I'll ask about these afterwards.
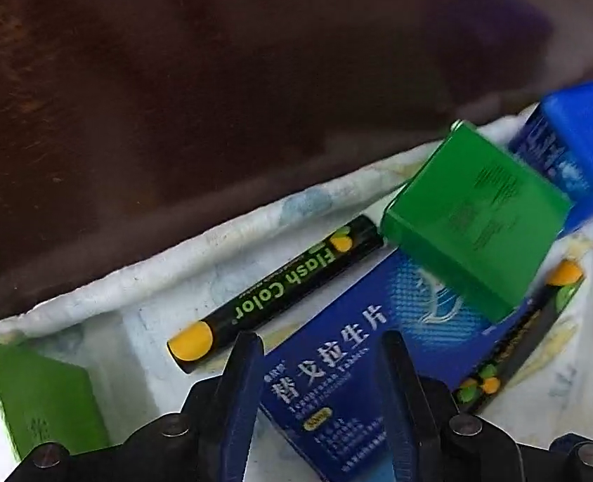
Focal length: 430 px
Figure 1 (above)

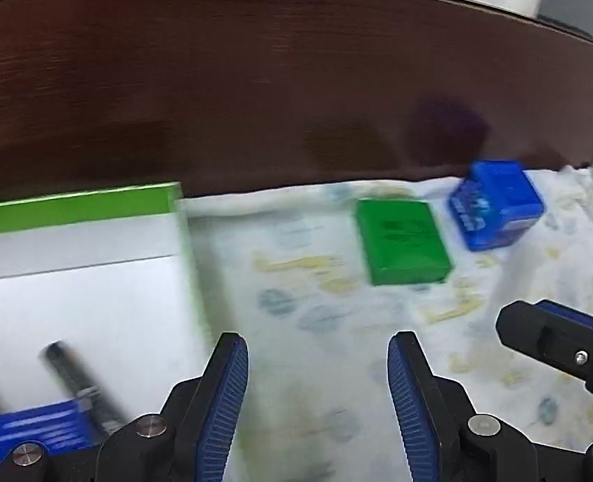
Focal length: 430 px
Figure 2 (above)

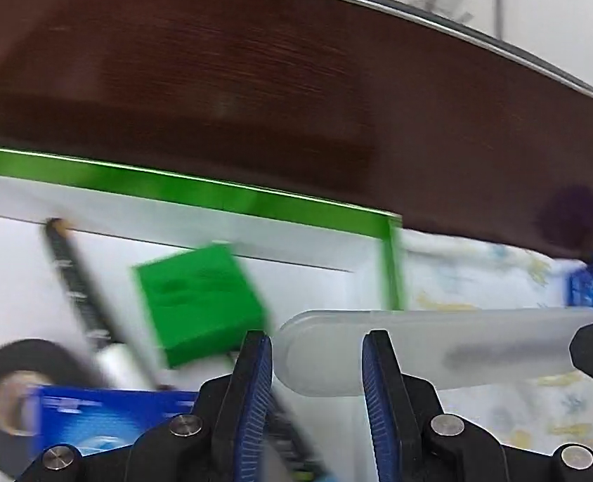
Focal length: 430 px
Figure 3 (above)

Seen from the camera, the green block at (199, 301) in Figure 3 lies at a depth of 9 inches.
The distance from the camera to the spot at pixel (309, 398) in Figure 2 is 10 inches.
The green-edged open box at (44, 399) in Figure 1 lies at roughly 5 inches from the camera.
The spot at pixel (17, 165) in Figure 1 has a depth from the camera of 4 inches.
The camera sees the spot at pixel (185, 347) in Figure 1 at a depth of 6 inches.
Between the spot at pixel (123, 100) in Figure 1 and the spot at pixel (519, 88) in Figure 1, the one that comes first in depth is the spot at pixel (123, 100) in Figure 1.
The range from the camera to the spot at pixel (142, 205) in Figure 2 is 10 inches.
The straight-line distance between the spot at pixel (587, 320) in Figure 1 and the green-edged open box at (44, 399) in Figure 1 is 9 inches.
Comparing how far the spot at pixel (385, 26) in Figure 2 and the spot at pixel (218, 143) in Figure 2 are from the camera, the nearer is the spot at pixel (385, 26) in Figure 2.
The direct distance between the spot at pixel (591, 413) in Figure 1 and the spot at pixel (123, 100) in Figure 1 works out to 8 inches.
